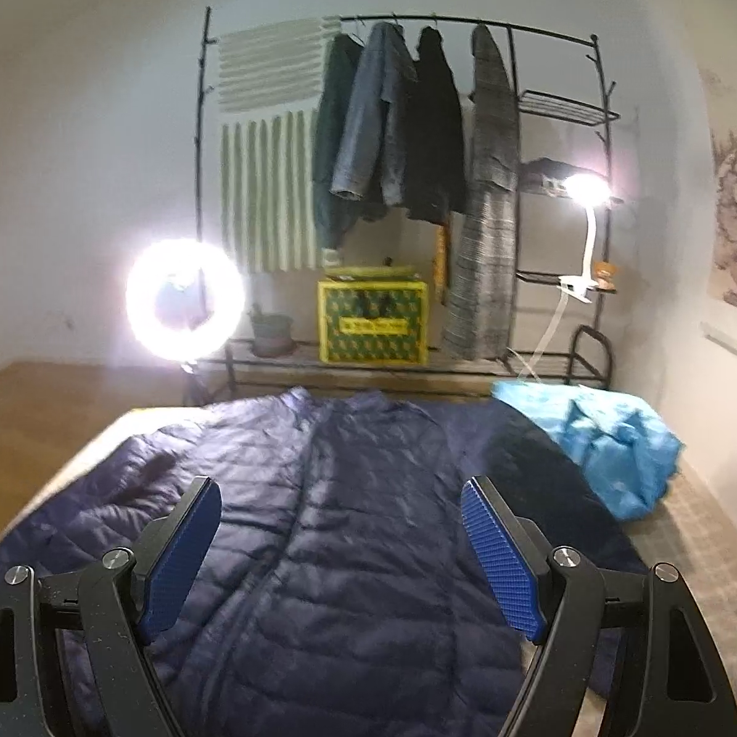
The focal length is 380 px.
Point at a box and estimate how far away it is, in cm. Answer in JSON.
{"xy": [370, 322], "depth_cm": 115.7}
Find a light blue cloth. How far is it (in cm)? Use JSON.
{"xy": [613, 436], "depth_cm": 44.6}
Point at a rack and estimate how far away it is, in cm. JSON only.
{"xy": [559, 366], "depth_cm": 137.5}
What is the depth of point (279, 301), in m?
1.35
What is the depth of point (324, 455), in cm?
57.0
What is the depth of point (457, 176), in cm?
83.6
